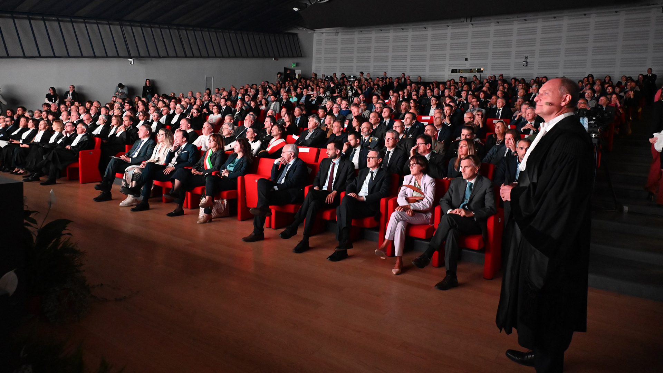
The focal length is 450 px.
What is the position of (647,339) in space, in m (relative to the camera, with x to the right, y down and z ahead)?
(1.87, 0.91, 2.64)

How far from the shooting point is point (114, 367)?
2182mm

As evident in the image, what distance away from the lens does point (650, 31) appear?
492 inches

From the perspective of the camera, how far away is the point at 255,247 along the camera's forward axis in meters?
4.27

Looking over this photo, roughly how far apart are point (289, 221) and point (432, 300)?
2.38 metres

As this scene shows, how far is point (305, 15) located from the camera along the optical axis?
17109 mm

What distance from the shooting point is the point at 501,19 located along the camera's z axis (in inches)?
587

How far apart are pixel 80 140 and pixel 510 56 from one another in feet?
42.9

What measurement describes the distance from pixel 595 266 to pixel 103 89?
1543 cm

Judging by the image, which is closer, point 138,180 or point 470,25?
point 138,180

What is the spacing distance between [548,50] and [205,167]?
41.6 feet

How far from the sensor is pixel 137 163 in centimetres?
629

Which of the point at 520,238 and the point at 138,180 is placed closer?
the point at 520,238

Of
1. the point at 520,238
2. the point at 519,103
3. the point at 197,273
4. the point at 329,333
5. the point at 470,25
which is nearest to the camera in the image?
the point at 520,238

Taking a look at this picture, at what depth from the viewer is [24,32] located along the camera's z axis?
41.5 feet

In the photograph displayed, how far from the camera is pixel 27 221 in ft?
9.00

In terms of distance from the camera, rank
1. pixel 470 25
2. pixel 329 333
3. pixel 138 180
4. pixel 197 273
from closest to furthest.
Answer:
1. pixel 329 333
2. pixel 197 273
3. pixel 138 180
4. pixel 470 25

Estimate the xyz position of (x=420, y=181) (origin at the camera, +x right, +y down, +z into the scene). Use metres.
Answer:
(0.83, -0.05, 4.18)

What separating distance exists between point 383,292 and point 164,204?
150 inches

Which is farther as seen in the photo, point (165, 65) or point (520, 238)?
point (165, 65)

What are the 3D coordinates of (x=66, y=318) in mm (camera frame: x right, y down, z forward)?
(-1559, 780, 2627)

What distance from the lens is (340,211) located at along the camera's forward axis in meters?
4.20

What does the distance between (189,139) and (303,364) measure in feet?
18.1
